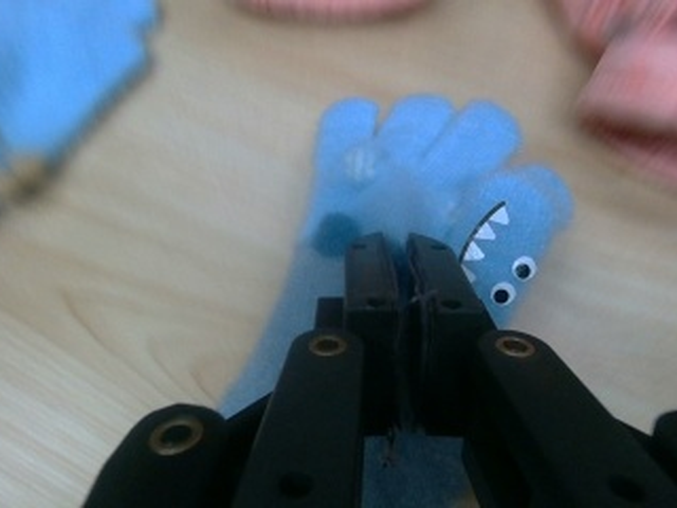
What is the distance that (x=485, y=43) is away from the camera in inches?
7.25

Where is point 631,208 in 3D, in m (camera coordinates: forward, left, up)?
(0.154, -0.100, 0.015)

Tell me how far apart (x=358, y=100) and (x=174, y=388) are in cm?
11.6

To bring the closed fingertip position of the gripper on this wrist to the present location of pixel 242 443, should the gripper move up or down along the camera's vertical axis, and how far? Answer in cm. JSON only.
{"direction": "down", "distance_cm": 1.9}

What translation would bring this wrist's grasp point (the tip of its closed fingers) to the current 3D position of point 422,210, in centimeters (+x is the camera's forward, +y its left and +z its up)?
(2.3, -1.3, 1.9)

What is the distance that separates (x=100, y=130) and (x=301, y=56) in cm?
8.0

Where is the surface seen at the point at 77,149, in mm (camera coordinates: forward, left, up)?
(162, 92, 37)

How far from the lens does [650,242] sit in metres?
0.15

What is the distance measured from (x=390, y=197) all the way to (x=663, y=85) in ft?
0.28

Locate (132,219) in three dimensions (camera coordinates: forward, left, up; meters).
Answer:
(0.151, 0.067, 0.011)

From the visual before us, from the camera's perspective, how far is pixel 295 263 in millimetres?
139

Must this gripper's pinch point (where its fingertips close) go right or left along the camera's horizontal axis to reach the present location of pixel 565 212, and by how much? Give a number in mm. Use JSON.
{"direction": "right", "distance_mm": 65}

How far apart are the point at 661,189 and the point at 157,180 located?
174 millimetres

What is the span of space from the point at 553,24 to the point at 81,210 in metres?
0.20

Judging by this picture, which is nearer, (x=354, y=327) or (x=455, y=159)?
(x=354, y=327)

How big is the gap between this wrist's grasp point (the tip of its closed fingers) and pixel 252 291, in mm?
48

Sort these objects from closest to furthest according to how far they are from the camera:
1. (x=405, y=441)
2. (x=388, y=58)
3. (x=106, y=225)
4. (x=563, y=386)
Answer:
1. (x=563, y=386)
2. (x=405, y=441)
3. (x=106, y=225)
4. (x=388, y=58)

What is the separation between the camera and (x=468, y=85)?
0.573 ft

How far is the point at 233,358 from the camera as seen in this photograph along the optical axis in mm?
133

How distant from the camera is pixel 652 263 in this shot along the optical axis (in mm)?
145

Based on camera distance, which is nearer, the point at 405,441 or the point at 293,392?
the point at 293,392

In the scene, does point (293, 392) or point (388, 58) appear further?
point (388, 58)

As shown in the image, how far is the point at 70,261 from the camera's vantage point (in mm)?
145

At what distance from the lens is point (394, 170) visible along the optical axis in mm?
138

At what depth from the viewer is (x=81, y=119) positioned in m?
0.16

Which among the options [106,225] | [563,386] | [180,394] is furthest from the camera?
[106,225]

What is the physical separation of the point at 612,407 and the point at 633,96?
92mm
